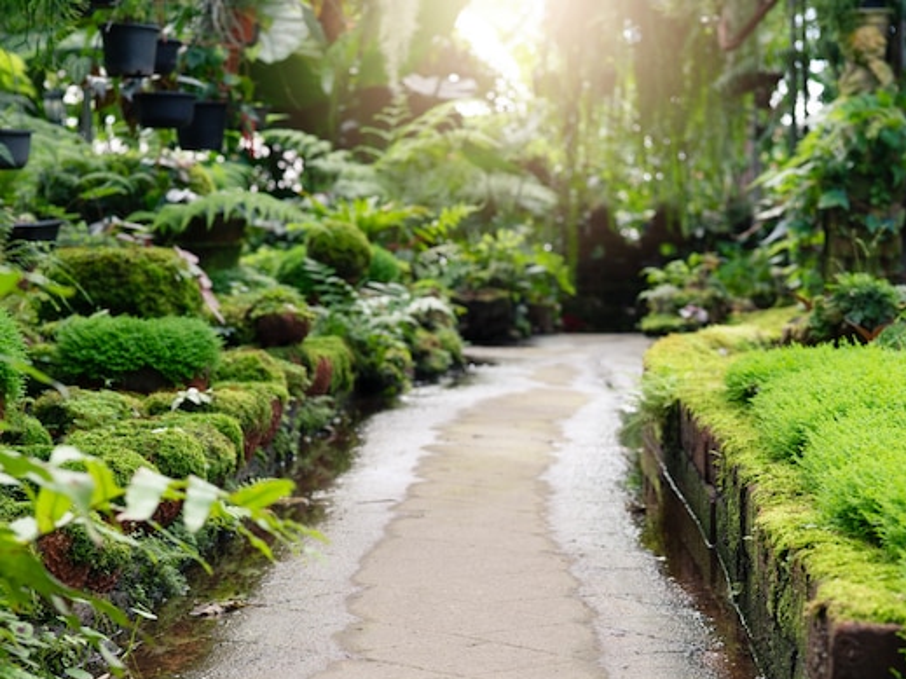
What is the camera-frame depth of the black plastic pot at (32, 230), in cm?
676.6
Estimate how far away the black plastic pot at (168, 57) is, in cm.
774.2
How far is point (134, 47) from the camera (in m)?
6.805
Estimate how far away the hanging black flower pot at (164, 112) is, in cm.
770.3
